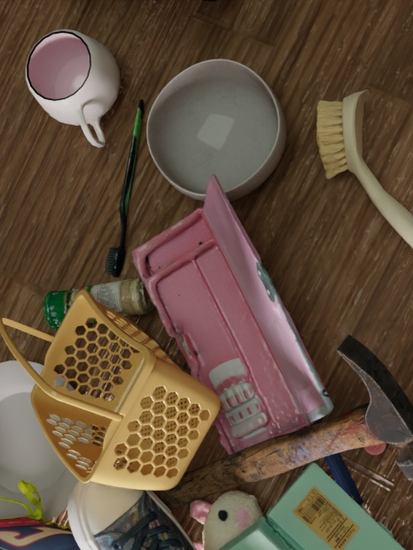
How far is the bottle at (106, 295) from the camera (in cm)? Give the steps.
Edges: (43, 311), (148, 295)
True size across the line of sight ≈ 10.9 cm
Apparent size = √((148 - 43)² + (311 - 295)²) = 106 px
Focal length ≈ 810 px
Depth = focal length × true size / apparent size = 810 × 10.9 / 106 = 83.3 cm
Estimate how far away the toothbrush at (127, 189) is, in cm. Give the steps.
Edges: (141, 100), (112, 276)
True size across the line of sight ≈ 18.6 cm
Apparent size = √((141 - 112)² + (276 - 100)²) = 178 px
Depth = focal length × true size / apparent size = 810 × 18.6 / 178 = 84.6 cm
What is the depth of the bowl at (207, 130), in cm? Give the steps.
Edges: (203, 60), (203, 199)
True size across the line of sight ≈ 13.6 cm
Apparent size = 199 - 60 = 139 px
Depth = focal length × true size / apparent size = 810 × 13.6 / 139 = 79.3 cm
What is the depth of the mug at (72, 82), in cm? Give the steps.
Edges: (91, 37), (92, 146)
True size across the line of sight ≈ 11.1 cm
Apparent size = √((92 - 91)² + (146 - 37)²) = 109 px
Depth = focal length × true size / apparent size = 810 × 11.1 / 109 = 82.5 cm
